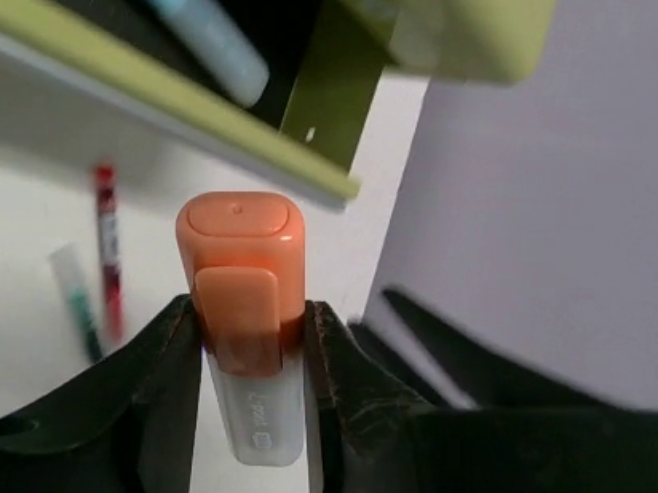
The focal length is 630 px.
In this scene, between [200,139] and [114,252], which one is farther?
[114,252]

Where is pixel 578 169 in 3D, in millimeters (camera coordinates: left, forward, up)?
(-256, 666, 79)

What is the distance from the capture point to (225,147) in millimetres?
249

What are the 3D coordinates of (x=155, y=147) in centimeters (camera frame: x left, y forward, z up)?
(11.1, 39.2, 6.3)

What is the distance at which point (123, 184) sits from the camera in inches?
14.83

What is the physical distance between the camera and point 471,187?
2.351ft

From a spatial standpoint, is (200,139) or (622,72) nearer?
(200,139)

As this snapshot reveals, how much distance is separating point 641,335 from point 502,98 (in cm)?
28.9

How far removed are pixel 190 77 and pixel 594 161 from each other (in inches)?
19.57

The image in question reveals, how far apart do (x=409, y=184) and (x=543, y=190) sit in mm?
151

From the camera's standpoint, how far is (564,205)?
26.26 inches

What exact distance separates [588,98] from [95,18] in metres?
0.57

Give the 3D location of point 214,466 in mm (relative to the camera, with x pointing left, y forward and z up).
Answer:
(98, 528, -188)

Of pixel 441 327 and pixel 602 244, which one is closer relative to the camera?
pixel 441 327

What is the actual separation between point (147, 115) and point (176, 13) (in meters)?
0.07

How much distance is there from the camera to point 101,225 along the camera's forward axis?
36.6 centimetres

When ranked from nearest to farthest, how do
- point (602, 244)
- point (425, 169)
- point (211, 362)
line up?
point (211, 362) → point (602, 244) → point (425, 169)

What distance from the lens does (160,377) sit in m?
0.09

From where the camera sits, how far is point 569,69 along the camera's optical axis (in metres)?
0.69

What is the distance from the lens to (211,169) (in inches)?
17.38

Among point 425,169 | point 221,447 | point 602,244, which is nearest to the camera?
point 221,447

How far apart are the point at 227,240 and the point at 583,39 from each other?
679 millimetres

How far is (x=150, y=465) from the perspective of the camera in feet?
0.27
